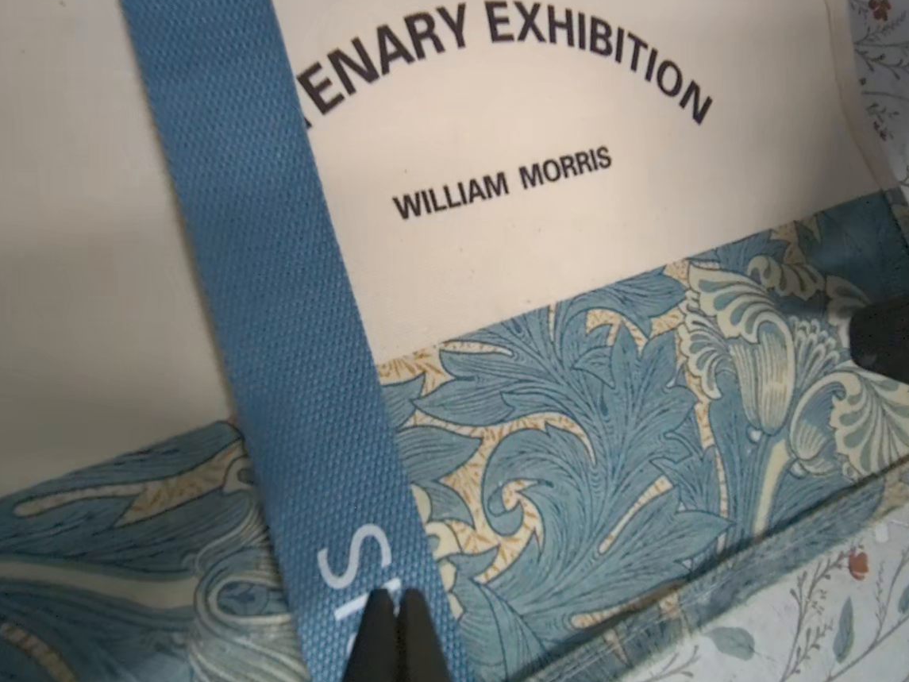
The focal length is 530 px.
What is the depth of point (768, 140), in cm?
21.9
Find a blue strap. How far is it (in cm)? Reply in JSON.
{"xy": [221, 131], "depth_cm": 14.3}
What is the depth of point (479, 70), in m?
0.176
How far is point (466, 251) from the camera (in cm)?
17.0
